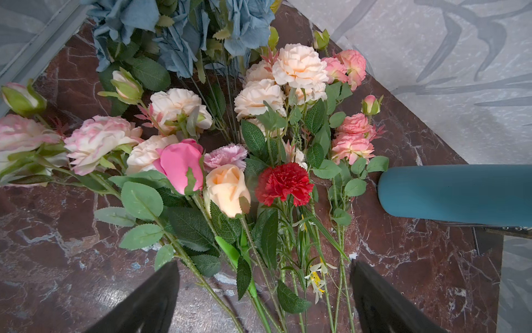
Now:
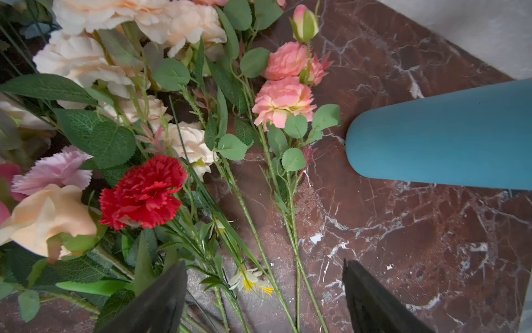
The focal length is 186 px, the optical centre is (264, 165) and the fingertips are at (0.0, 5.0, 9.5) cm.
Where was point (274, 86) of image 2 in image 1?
[353, 137]
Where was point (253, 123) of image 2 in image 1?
[330, 157]
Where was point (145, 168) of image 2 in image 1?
[289, 168]
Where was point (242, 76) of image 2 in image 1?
[329, 126]
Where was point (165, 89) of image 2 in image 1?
[289, 122]
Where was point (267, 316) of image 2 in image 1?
[312, 318]
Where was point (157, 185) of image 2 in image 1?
[306, 179]
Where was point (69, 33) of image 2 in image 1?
[278, 83]
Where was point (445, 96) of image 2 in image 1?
[447, 167]
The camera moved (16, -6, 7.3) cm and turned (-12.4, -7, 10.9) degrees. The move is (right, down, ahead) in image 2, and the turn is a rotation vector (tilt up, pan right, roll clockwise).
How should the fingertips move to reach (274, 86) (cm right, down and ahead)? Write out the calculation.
Same point in image 1: (353, 137)
Lens distortion: small
Without the rotation = (353, 137) rotated by (12.4, 7, -10.9) degrees = (378, 69)
Disparity in x = 378 - 274 = 104 px
Pixels from centre = 378 - 264 = 114 px
Depth = (focal length * move right - pixels from centre * move ahead) / disparity = (186 * 16 - 114 * 7.3) / 104 = (2976 - 832.2) / 104 = 2143.8 / 104 = 20.6 cm
Right of the camera ~ 1.1 cm
Down from the camera ~ -8.2 cm
From the fingertips = (right, down, depth) - fingertips = (1.1, -8.2, 20.6) - (0.0, 5.0, 9.5) = (1.1, -13.2, 11.1) cm
If I closed now, would that point be between the fingertips? no
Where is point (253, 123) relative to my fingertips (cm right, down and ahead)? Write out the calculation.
Same point in image 1: (330, 157)
Lens distortion: small
Without the rotation = (330, 157) rotated by (12.4, 7, -10.9) degrees = (353, 98)
Disparity in x = 353 - 253 = 100 px
Pixels from centre = 353 - 264 = 89 px
Depth = (focal length * move right - pixels from centre * move ahead) / disparity = (186 * 16 - 89 * 7.3) / 100 = (2976 - 649.7) / 100 = 2326.3 / 100 = 23.3 cm
Right of the camera ~ -1.5 cm
Down from the camera ~ -5.0 cm
From the fingertips = (right, down, depth) - fingertips = (-1.5, -5.0, 23.3) - (0.0, 5.0, 9.5) = (-1.5, -10.0, 13.8) cm
If I closed now, would that point be between the fingertips? no
